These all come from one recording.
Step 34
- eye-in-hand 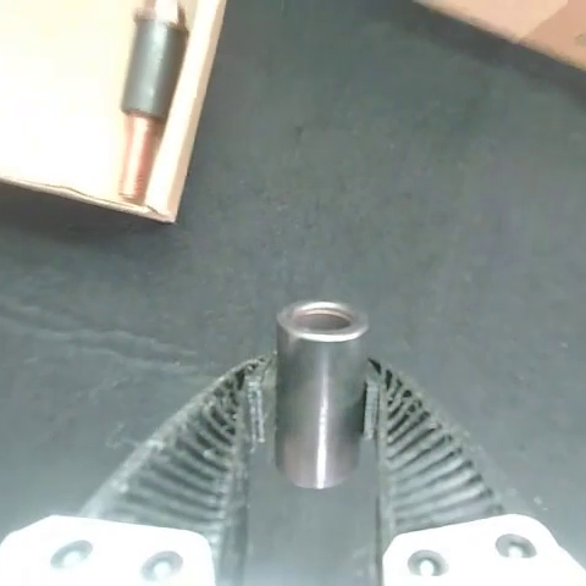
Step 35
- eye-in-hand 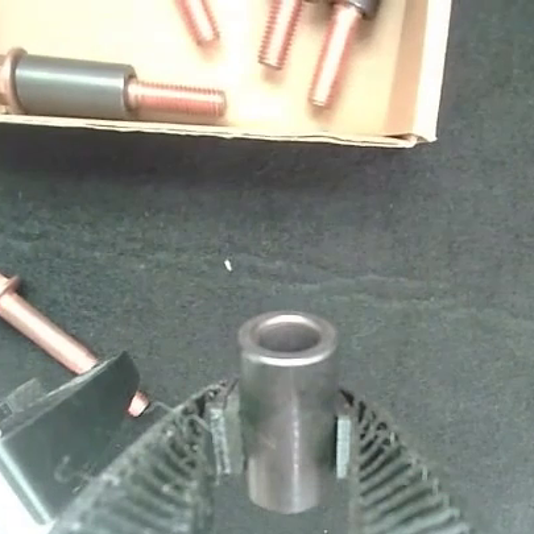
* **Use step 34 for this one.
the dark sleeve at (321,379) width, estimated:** 0.7 inches.
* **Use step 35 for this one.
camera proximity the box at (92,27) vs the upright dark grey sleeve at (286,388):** The upright dark grey sleeve.
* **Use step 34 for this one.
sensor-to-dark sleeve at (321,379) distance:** 4.4 inches.
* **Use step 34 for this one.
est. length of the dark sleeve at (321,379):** 1.6 inches.
